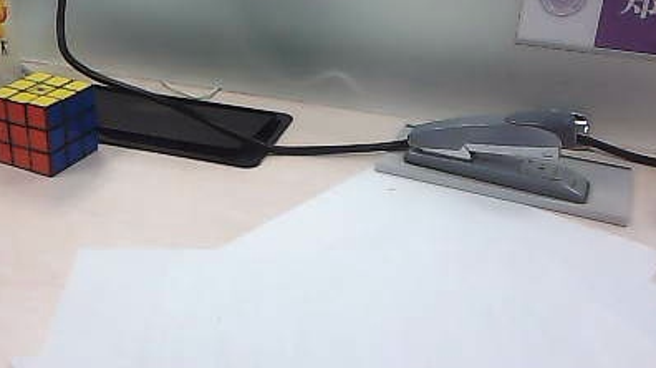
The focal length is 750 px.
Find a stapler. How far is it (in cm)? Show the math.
Pixel: (509, 151)
Opposite edges: (494, 182), (510, 114)
Size in the image = √((510 − 494)² + (182 − 114)²) = 70 px
Real size ≈ 5.2 cm
Depth = focal length × real size ÷ size in the image = 750 × 5.2 ÷ 70 = 55.7 cm
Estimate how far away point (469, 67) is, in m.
0.662
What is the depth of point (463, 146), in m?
0.581
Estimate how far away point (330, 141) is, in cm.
64.9
